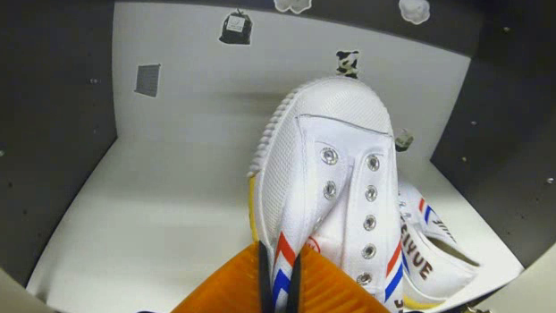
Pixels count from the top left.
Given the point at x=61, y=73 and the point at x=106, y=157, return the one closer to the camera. the point at x=61, y=73
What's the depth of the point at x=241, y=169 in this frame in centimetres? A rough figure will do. 33 centimetres
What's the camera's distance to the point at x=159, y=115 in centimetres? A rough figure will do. 31 centimetres
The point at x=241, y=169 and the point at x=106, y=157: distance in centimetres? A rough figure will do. 16 centimetres
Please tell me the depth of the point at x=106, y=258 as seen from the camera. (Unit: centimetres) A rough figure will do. 19 centimetres
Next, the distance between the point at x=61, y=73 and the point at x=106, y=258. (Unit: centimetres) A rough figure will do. 18 centimetres
